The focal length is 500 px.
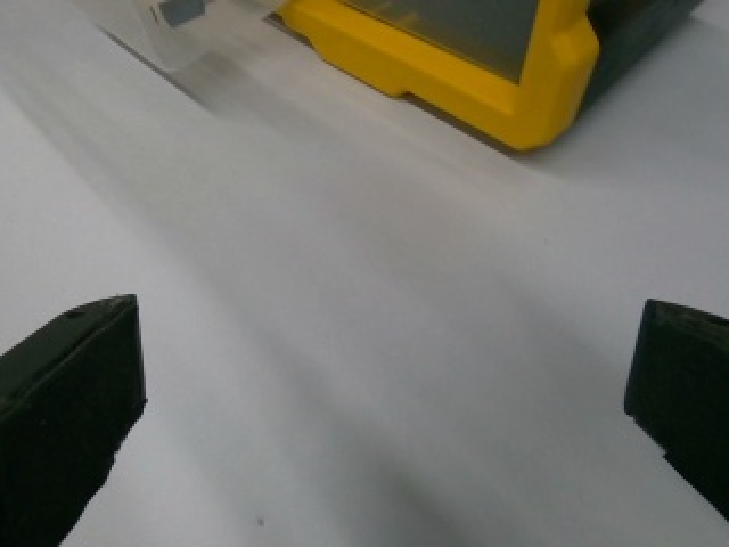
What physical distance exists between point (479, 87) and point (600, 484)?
0.475ft

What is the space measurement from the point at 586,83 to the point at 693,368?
12.9 cm

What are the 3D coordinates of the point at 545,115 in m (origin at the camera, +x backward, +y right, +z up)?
(-0.180, 0.064, 0.056)

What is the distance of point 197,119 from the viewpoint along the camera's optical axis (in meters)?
0.232

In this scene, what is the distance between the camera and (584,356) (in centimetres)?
16.1

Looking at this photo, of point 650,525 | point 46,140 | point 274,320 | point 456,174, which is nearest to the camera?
point 650,525

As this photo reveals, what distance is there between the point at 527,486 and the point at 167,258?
0.483ft

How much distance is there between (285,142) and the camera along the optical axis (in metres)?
0.221

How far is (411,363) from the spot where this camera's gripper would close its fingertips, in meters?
0.056

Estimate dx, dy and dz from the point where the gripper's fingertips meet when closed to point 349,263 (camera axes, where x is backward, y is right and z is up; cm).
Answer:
(-7.1, -0.8, 1.0)

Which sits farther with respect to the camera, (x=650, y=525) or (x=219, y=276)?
(x=219, y=276)

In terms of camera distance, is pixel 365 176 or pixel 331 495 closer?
pixel 331 495

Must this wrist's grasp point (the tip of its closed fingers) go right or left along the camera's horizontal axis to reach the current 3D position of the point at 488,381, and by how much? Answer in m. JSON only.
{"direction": "right", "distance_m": 0.037}

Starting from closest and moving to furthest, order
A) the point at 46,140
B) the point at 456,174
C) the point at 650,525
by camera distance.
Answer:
the point at 650,525, the point at 456,174, the point at 46,140

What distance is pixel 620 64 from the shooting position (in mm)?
200

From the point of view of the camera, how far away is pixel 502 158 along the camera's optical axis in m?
0.209

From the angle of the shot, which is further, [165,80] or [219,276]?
[165,80]

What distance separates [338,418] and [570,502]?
6.9cm

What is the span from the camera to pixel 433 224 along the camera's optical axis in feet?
0.630

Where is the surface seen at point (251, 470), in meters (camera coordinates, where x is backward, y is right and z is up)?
(-0.146, -0.034, -0.059)

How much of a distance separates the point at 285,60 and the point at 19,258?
15.7 cm

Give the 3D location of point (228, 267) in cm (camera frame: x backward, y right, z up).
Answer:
(-18.6, -5.2, 0.2)

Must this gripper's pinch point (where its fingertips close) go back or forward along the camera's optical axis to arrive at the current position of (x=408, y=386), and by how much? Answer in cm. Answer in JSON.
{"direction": "forward", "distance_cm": 4.5}

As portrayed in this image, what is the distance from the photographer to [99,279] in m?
0.186

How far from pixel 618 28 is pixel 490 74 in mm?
46

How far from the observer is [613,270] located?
6.98 inches

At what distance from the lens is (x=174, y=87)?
0.247 meters
